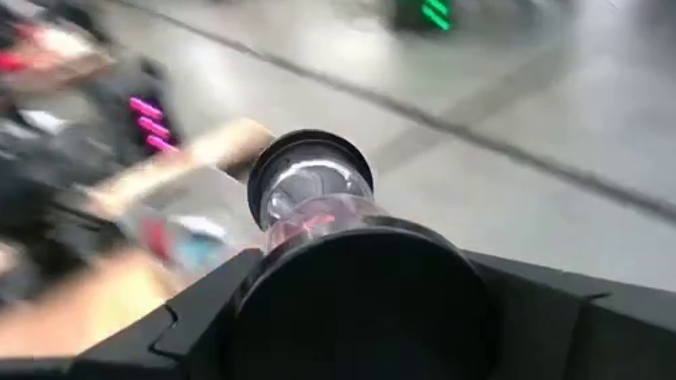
1. camera to the point at <613, 18> distance pls
[cm]
311
2. How far is the point at <230, 153> from me, looking through this camera (cm)?
72
3. What's the camera depth reading for the point at <483, 38> (cm)?
329
4. Which of the point at <621, 148> and the point at <343, 245> is at the greater distance from the camera?
point at <621, 148>
5. I'm trying to tell which is farther from the camera, the point at <543, 58> or the point at <612, 6>.
point at <612, 6>
6. If I drew a straight line from the point at <230, 153> to the point at <612, 6>, how long would it be (cm)?
356
